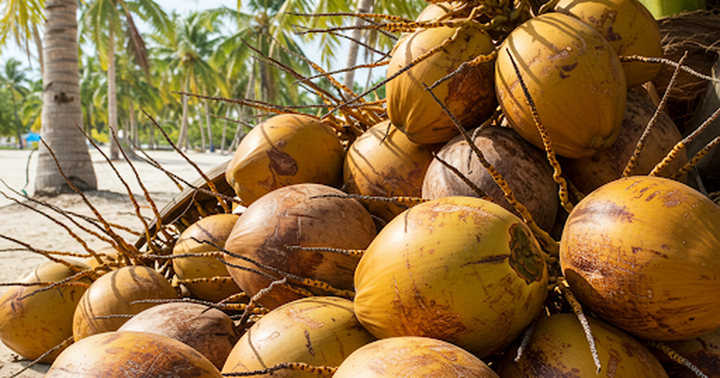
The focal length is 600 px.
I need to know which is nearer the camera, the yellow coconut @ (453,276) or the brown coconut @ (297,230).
the yellow coconut
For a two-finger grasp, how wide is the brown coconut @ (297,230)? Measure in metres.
about 0.163 metres
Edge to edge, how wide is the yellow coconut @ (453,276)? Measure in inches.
about 6.6 inches
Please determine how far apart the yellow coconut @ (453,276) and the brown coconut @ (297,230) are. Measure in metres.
about 0.281 metres
